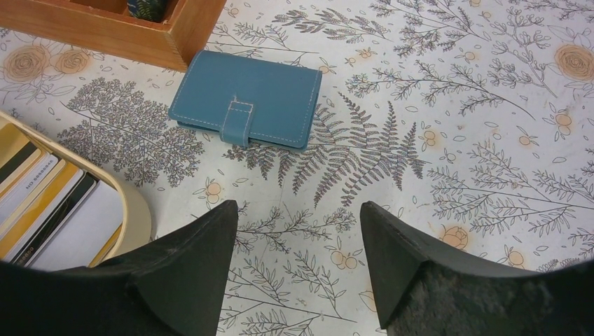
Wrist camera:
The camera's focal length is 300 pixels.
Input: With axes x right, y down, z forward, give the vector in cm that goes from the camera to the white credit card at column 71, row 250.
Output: (-15.5, 5.3, 20.3)
